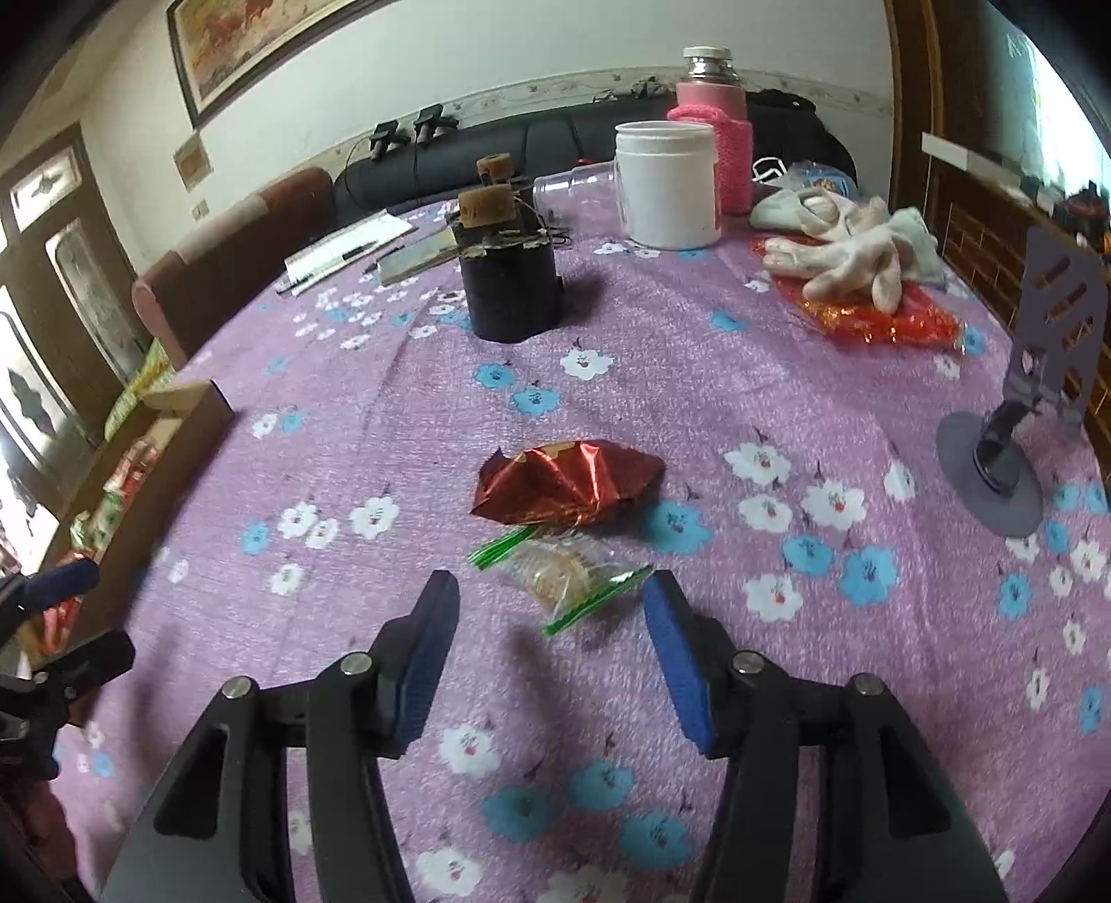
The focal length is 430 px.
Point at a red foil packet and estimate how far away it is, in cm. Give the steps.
Pixel: (561, 484)
Endpoints: (565, 443), (570, 526)
Size in the image = √((570 − 565)² + (526 − 443)²) = 83 px
Real size ≈ 2.8 cm
Distance from the camera = focal length × real size ÷ size in the image = 430 × 2.8 ÷ 83 = 14.5 cm
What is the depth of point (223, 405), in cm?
26.9
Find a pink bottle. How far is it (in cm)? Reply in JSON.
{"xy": [734, 177], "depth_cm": 30.8}
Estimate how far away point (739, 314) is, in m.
0.213
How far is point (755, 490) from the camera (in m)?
0.157
